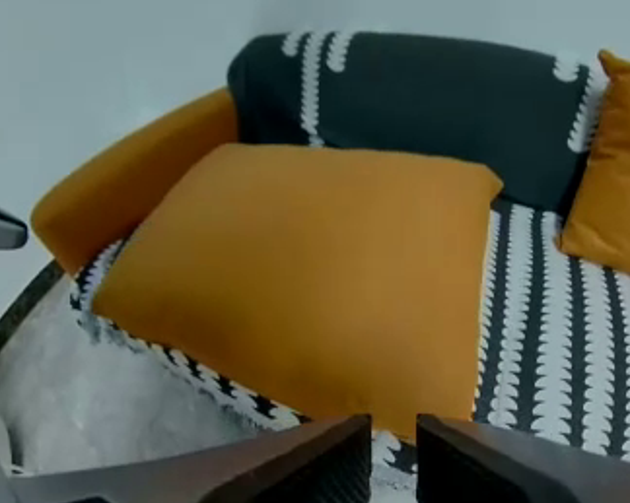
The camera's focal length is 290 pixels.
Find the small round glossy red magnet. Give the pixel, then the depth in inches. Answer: No small round glossy red magnet in view, so I can't say.
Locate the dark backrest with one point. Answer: (420, 92)
